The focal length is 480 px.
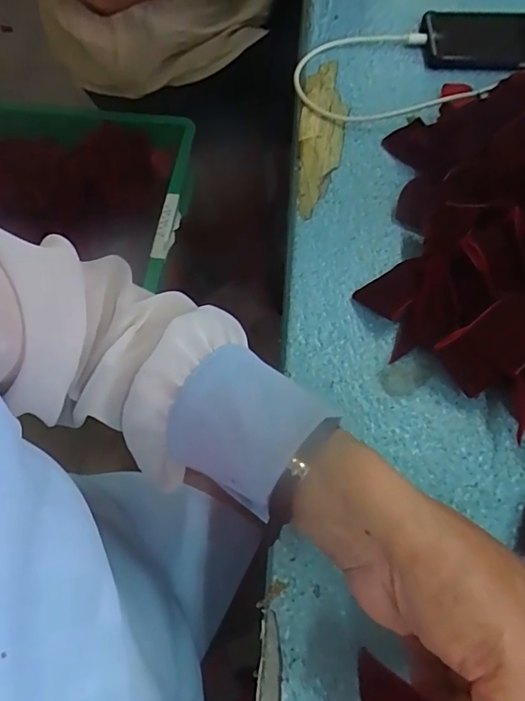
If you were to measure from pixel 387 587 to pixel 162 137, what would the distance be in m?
0.636

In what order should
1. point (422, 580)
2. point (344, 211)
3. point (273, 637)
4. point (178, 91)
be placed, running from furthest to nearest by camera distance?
point (178, 91), point (344, 211), point (273, 637), point (422, 580)

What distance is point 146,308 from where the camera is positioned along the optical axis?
0.247 metres

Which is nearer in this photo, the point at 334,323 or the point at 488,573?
the point at 488,573

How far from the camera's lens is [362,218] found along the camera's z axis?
381 mm

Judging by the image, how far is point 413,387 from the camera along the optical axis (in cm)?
31.7

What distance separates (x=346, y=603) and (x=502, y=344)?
174mm

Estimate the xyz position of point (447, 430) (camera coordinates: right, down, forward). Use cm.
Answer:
(11.8, 5.1, 30.5)

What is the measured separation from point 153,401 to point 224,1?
24.25 inches

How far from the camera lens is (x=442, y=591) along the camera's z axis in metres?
0.179

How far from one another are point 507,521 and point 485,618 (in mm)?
124

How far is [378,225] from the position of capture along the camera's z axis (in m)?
0.376

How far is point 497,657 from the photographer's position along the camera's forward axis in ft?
0.560

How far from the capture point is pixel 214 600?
1.195 ft

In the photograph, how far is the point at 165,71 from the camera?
62.8cm

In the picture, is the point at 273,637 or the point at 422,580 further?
the point at 273,637

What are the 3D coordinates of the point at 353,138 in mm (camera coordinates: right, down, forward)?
(79, -184, 417)

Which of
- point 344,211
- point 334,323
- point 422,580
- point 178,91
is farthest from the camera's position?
point 178,91

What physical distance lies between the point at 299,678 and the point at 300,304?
0.224 metres

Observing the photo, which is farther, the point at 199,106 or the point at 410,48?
the point at 199,106

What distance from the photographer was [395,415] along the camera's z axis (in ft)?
1.013

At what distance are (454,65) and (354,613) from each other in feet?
1.588

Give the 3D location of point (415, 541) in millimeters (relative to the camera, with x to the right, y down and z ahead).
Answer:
(60, 74, 187)
